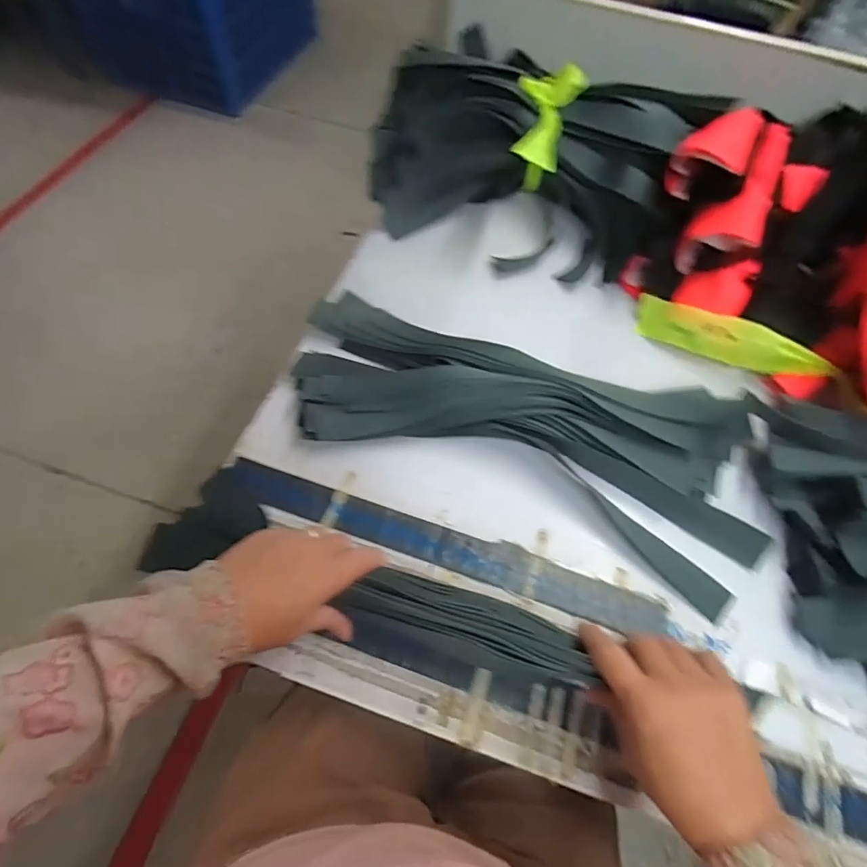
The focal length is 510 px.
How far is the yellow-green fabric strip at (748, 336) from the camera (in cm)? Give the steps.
Edge pixels: (635, 311), (834, 373)
Physical size ≈ 25.3 cm
Apparent size = √((834 - 635)² + (373 - 311)²) = 208 px
Depth = focal length × physical size / apparent size = 510 × 25.3 / 208 = 62.0 cm
